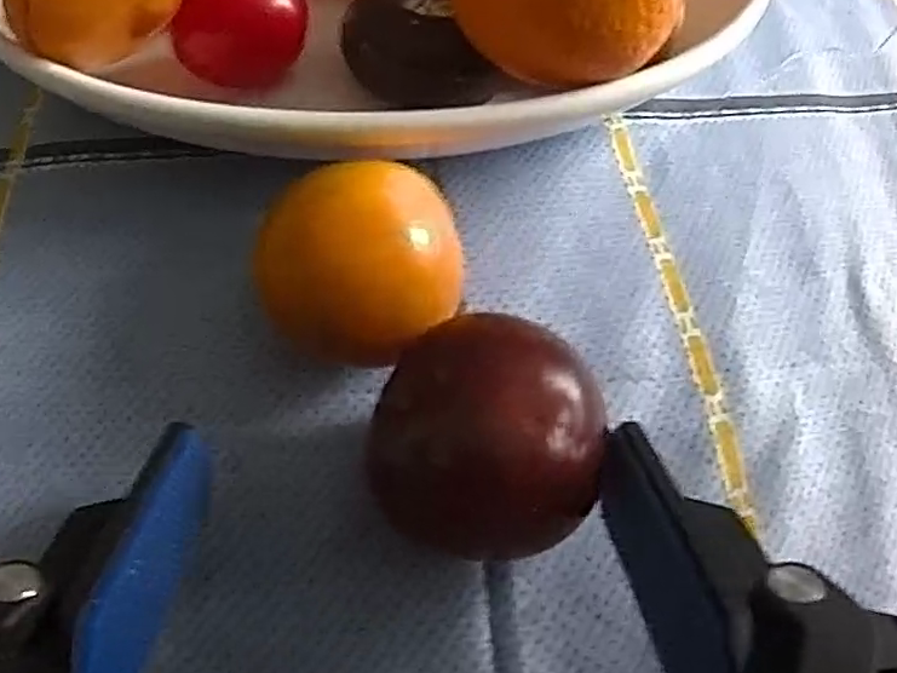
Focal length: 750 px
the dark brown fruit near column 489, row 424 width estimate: 4 centimetres.
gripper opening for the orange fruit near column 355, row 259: 4 centimetres.
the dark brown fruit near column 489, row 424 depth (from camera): 11 centimetres.
